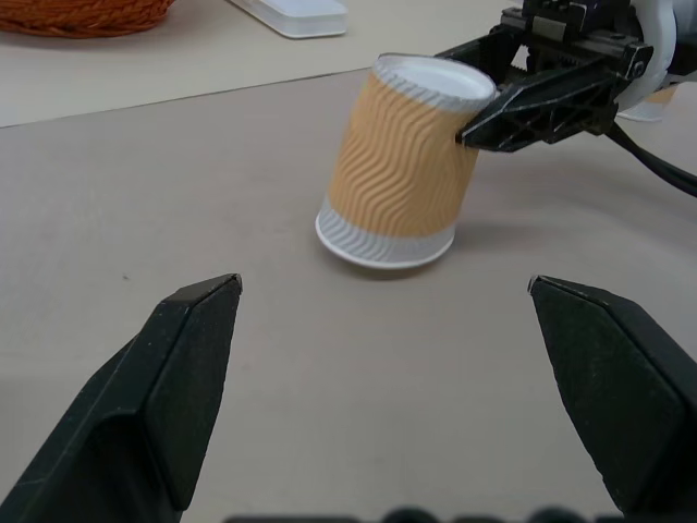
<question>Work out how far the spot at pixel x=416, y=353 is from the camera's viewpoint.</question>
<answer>19.1 cm.</answer>
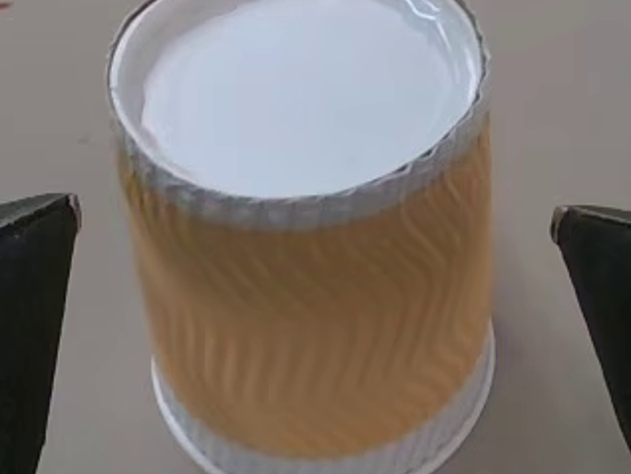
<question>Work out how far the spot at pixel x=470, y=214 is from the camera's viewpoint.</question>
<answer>12.2 cm.</answer>
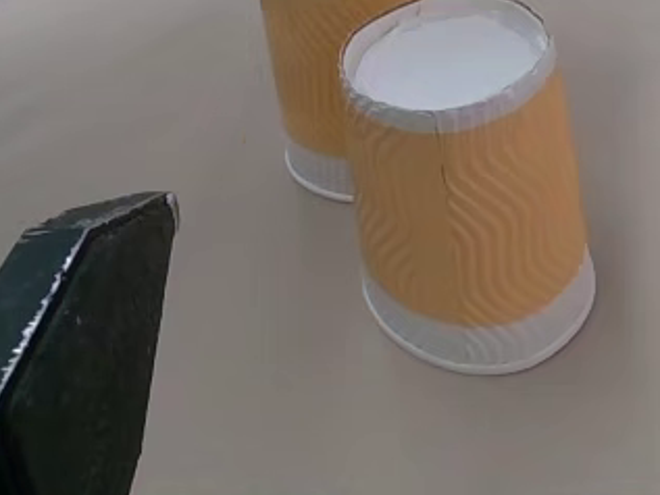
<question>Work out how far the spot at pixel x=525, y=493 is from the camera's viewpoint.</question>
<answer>20.5 cm.</answer>
